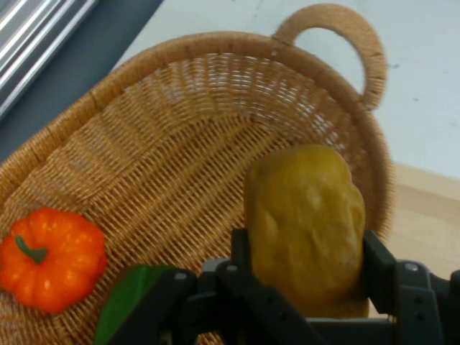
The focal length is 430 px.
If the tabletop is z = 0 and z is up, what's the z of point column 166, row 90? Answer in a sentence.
Its height is 45 mm.
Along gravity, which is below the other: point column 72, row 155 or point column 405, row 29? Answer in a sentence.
Point column 405, row 29 is lower.
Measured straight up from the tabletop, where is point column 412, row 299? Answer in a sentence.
Its height is 282 mm.
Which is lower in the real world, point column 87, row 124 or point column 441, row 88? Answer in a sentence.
It's point column 441, row 88.
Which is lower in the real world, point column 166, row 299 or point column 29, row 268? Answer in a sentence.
Point column 29, row 268 is lower.
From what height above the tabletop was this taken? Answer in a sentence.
It's 395 mm up.
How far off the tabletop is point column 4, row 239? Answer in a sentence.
Its height is 61 mm.
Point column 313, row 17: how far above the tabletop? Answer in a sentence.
Its height is 121 mm.
